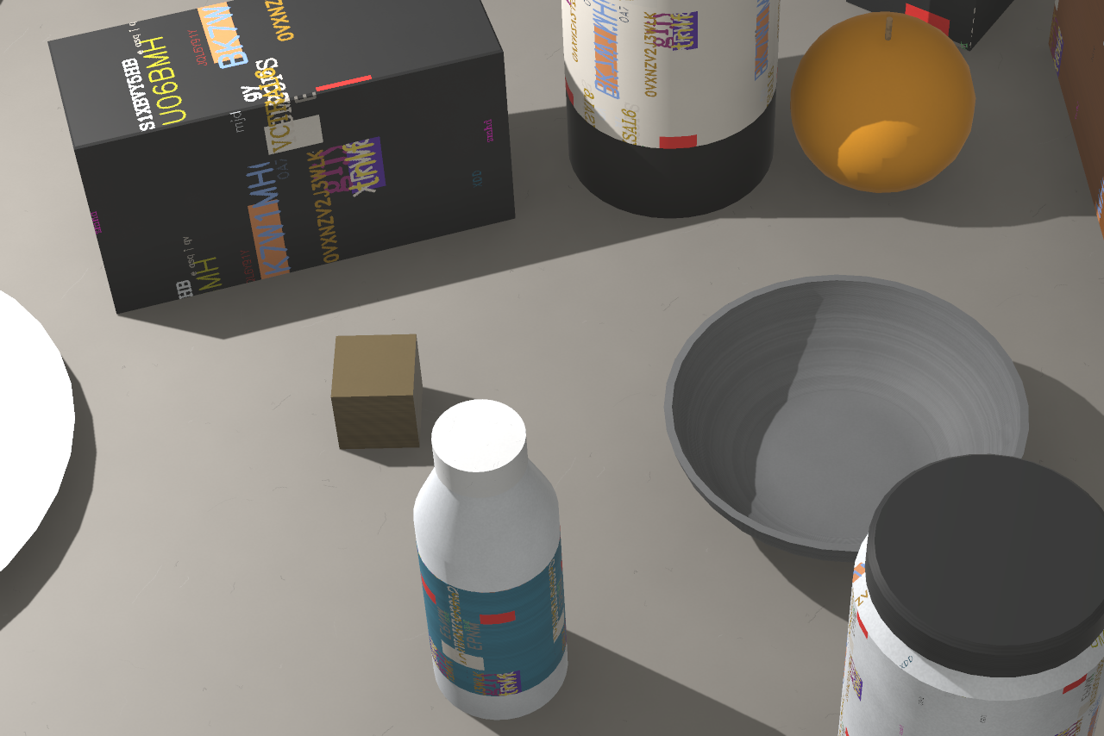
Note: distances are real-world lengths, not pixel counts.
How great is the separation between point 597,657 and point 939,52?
11.42 inches

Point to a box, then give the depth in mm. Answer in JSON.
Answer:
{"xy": [283, 137], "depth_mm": 925}

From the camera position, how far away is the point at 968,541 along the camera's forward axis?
0.690 m

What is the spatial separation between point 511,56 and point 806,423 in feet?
0.818

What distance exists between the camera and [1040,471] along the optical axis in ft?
2.317

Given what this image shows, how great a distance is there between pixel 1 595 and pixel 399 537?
0.148 m

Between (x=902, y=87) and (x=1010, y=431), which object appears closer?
(x=1010, y=431)

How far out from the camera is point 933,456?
89.9 cm

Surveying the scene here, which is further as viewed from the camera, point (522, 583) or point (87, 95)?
point (87, 95)

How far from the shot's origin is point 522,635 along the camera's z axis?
0.799 meters

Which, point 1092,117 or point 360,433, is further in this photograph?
point 1092,117

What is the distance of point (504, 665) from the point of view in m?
0.809

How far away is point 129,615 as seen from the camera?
0.869 m

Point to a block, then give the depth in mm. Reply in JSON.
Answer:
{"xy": [377, 391], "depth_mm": 895}

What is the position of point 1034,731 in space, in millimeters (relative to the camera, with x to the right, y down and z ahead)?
(140, 106, 692)

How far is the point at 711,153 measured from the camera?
969mm

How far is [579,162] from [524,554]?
0.276 m

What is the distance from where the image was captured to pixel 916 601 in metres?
0.677

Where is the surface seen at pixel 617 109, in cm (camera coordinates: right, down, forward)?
(2.6, -10.4, 95.5)
